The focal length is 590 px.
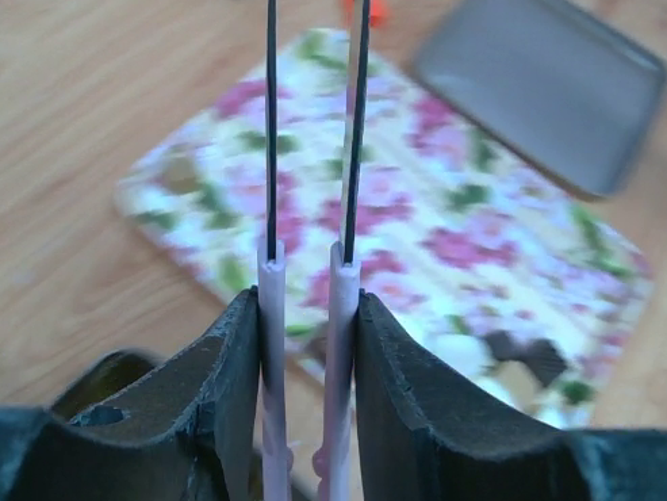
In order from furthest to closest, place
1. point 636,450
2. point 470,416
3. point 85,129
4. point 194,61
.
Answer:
point 194,61 → point 85,129 → point 470,416 → point 636,450

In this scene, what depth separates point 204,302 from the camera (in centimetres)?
33.7

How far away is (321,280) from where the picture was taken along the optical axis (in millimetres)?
355

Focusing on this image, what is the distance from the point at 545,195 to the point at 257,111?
8.30 inches

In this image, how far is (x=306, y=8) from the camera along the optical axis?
1.502 ft

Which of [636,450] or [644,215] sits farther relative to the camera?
[644,215]

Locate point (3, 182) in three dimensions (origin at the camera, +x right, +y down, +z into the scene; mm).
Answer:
(-197, -41, 339)

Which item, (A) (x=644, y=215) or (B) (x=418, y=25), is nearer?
(A) (x=644, y=215)

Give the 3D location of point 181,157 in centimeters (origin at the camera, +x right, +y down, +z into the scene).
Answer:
(-9.4, -5.7, 35.8)

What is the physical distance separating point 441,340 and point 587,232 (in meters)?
0.147

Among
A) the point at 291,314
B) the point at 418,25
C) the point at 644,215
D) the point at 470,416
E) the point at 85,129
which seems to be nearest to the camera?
the point at 470,416

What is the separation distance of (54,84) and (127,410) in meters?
0.363

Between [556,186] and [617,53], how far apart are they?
6.91 inches

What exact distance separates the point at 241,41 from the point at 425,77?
14.3 cm

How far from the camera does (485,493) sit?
1.91 inches

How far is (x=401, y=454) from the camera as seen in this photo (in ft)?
0.231

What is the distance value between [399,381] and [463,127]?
366 millimetres

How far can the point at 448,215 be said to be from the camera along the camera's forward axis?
397 millimetres

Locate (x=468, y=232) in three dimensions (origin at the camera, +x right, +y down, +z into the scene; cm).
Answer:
(9.0, -1.2, 39.5)

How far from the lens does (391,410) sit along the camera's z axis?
0.268ft

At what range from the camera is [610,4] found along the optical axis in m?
0.551

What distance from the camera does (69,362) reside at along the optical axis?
1.005 ft

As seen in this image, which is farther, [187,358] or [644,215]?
[644,215]
